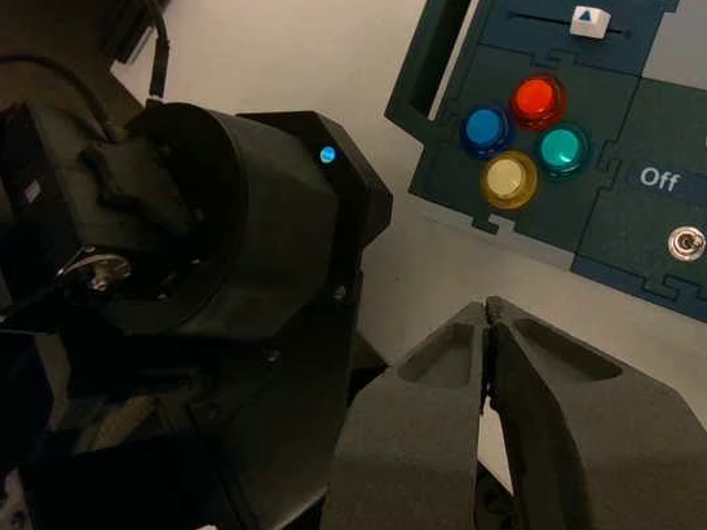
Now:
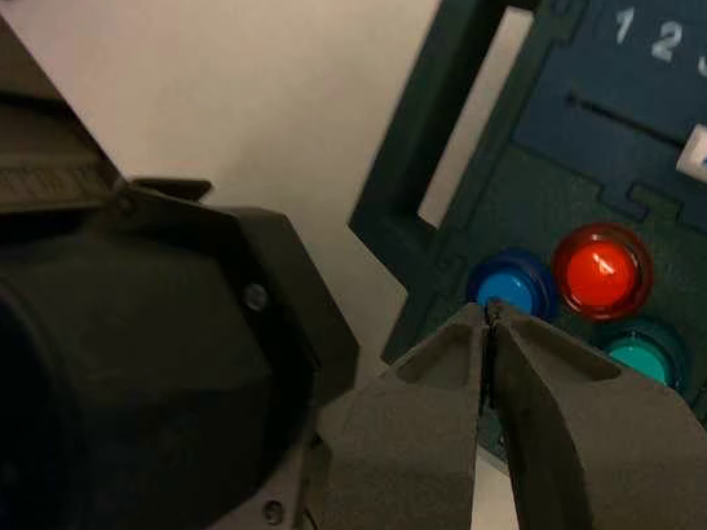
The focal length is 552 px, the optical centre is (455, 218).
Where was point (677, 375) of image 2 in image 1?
[586, 146]
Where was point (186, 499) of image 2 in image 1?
[292, 244]
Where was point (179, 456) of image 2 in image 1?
[291, 206]
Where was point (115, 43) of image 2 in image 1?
[204, 79]
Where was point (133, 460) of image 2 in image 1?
[270, 191]
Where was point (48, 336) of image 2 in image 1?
[229, 119]
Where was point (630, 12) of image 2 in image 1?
out of view
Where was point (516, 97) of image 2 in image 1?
[480, 20]
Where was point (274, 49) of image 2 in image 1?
[322, 63]
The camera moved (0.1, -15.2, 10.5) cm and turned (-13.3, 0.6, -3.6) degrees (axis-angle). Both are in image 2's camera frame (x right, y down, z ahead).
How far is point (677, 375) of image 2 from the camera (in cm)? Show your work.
Same point in image 1: (586, 146)
Lens distortion: small
Corrected for the turn = (586, 146) rotated by (13.3, -0.6, 3.6) degrees = (596, 18)
Disparity in y = 18 - 375 = -357 px
Pixels from centre = 18 - 218 = -200 px
Depth = (focal length · move down - pixels from centre · move ahead) / disparity = (552 · (-15.2) - (-200) · 10.5) / (-357) = (-8390.4 - (-2100)) / (-357) = -6290.4 / (-357) = 17.6 cm
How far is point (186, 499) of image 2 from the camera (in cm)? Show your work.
Same point in image 1: (292, 244)
Lens distortion: small
Corrected for the turn = (292, 244) rotated by (13.3, -0.6, 3.6) degrees = (285, 104)
Disparity in y = 104 - 499 = -395 px
Pixels from centre = 104 - 218 = -114 px
Depth = (focal length · move down - pixels from centre · move ahead) / disparity = (552 · (-15.2) - (-114) · 10.5) / (-395) = (-8390.4 - (-1197)) / (-395) = -7193.4 / (-395) = 18.2 cm
